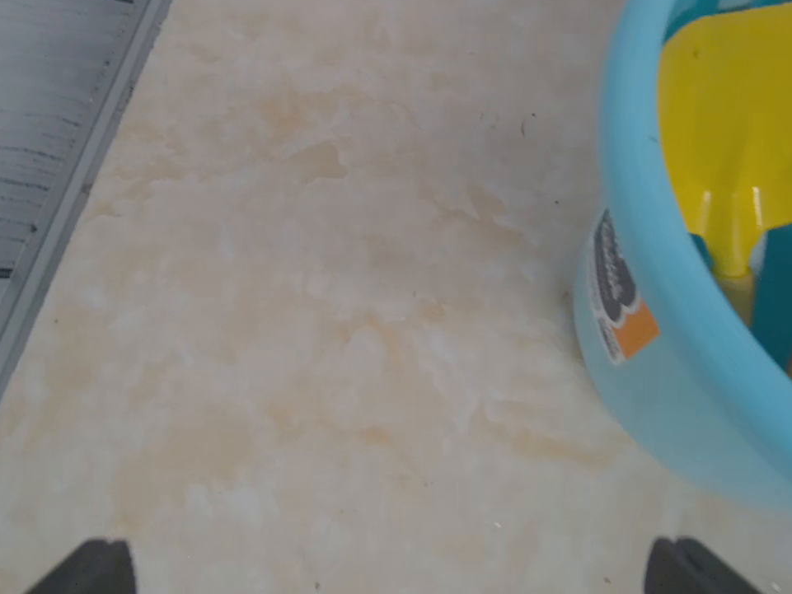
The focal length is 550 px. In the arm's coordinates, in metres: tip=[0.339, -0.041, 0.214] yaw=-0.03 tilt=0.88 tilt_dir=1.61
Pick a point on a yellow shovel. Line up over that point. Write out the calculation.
Yellow shovel: at (786, 111)
Going straight down, the gripper lands at: (400, 508)
Error right in the image ≈ 0.131 m
Error up in the image ≈ 0.112 m
Image right, in the arm's axes = (cos(yaw), sin(yaw)) = (cos(-0.03), sin(-0.03)) = (1.000, -0.030)
Image up, in the arm's axes = (-sin(yaw), cos(yaw)) = (0.030, 1.000)
Move = error right · image right + error up · image up = 0.131 · (1.000, -0.030) + 0.112 · (0.030, 1.000) = (0.134, 0.108) m
Goal = tip + move = (0.339, -0.041) + (0.134, 0.108) = (0.473, 0.067) m
Length of the move = √(0.134² + 0.108²) = 0.172 m
Lined up already (within 0.02 m)? 0.172 ≥ 0.02, so no
